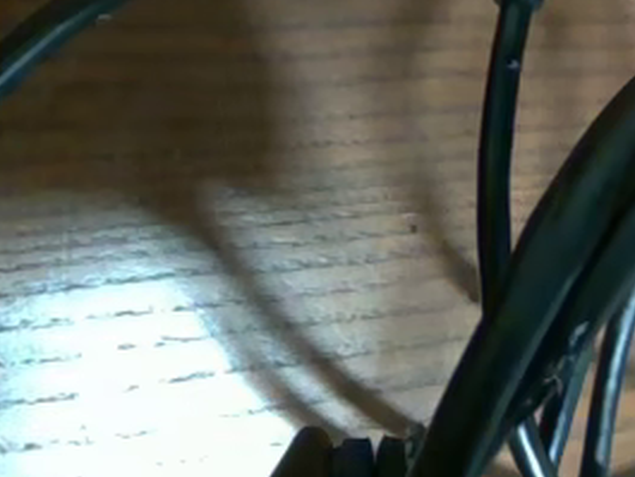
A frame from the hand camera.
Operator: I'm wondering how far the spot at pixel <295, 113> is from the spot at pixel <319, 308>. (in meters) Use a full sentence.
Robot: distance from the spot at pixel <319, 308> to the spot at pixel <295, 113> is roughly 0.034 m
Operator: farther from camera: the spot at pixel <307, 121> than the spot at pixel <358, 406>? Yes or no?
Robot: no
Operator: How much is the distance from the spot at pixel <499, 216> to the spot at pixel <358, 406> in meters? Use a full sentence.
Robot: Going straight from the spot at pixel <499, 216> to the spot at pixel <358, 406> covers 0.044 m.
Operator: What is the distance between the camera and the spot at pixel <295, 113> in meters? Use a full sentence.
Robot: Judging by eye, the spot at pixel <295, 113> is 0.119 m from the camera.
Operator: For this image, determine the depth of the spot at pixel <319, 308>. (in meters) Use a full sentence.
Robot: Looking through the camera, the spot at pixel <319, 308> is about 0.133 m away.
